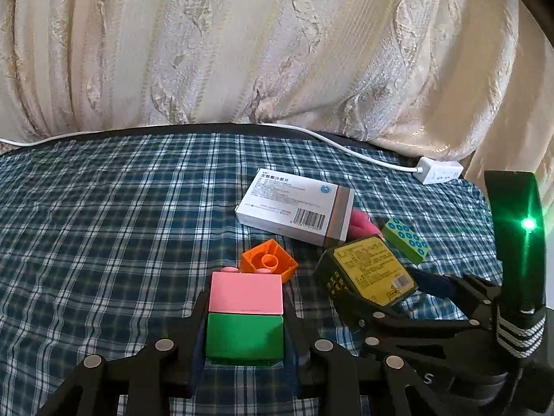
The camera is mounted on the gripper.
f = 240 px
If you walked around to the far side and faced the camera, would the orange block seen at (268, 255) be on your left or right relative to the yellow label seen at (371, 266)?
right

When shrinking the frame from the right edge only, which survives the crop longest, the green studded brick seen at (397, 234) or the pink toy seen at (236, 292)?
the pink toy

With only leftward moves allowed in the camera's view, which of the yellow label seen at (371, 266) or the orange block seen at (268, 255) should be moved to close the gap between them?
the yellow label

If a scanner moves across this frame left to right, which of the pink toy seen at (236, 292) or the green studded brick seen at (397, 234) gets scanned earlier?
the pink toy

